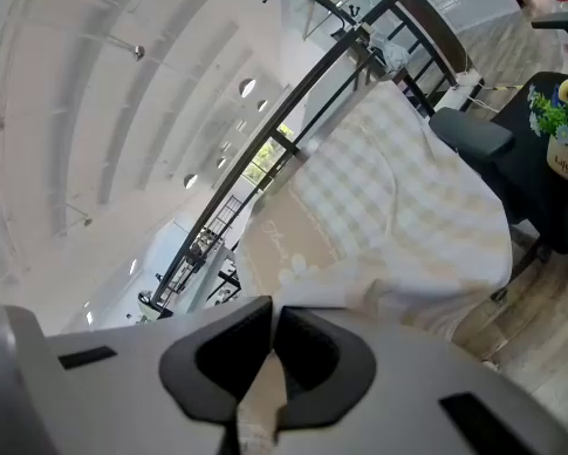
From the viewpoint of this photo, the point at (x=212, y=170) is 5900 millimetres away.
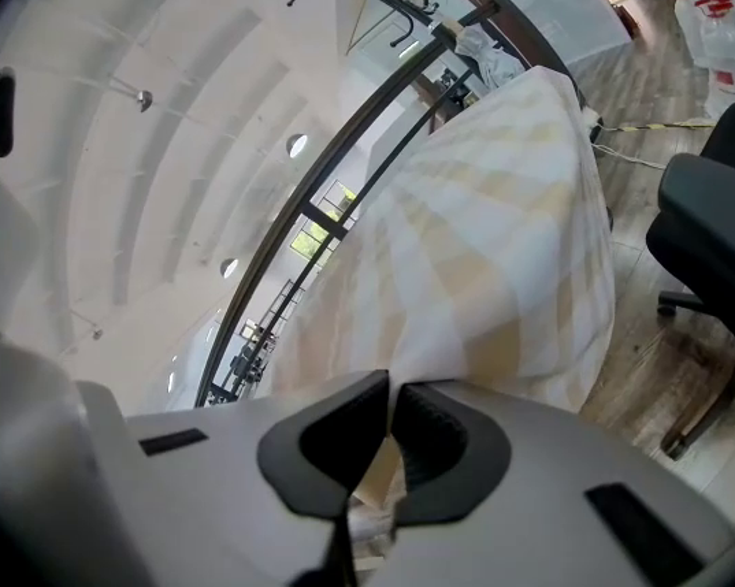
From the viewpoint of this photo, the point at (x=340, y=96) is 2753 millimetres away.
